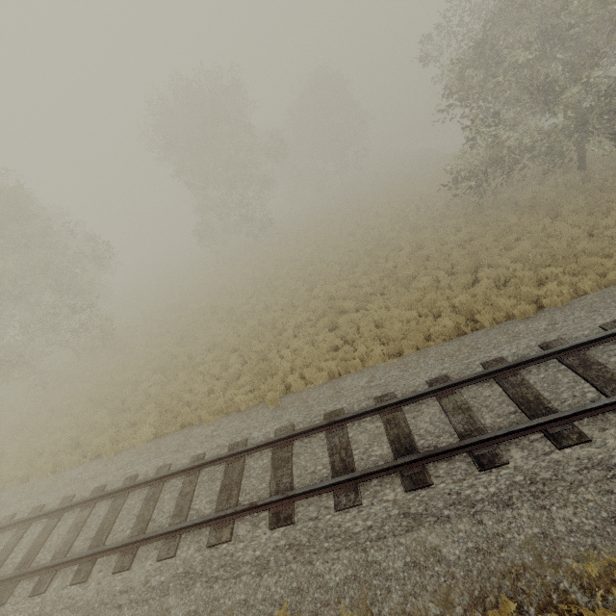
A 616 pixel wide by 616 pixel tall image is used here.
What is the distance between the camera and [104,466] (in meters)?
10.0

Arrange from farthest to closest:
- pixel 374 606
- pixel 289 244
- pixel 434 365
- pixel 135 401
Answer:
pixel 289 244 > pixel 135 401 > pixel 434 365 > pixel 374 606

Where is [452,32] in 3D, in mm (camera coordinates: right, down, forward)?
(8083, -15388, 17188)

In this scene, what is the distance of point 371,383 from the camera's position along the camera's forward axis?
28.6 ft

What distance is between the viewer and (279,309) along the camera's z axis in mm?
16078

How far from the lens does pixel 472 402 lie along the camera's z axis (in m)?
6.84

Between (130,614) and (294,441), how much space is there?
436 centimetres

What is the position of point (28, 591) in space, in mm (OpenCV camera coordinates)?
(-6316, 6403, 6957)

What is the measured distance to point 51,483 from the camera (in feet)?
33.8

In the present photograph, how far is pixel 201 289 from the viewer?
24.6m

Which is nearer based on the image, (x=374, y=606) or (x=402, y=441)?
(x=374, y=606)

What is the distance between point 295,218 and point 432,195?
17183 millimetres

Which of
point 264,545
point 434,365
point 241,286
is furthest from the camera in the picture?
point 241,286

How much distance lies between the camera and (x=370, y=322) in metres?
11.4

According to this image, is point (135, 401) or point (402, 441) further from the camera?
point (135, 401)

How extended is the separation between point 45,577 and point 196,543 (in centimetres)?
391

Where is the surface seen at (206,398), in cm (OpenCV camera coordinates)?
(-365, 327, 1108)

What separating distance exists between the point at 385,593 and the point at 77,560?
7.01 metres

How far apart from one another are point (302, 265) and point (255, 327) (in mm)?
7173

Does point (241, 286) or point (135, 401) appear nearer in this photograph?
point (135, 401)

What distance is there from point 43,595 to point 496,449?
32.9 feet

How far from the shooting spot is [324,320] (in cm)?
1280

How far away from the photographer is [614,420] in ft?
18.0
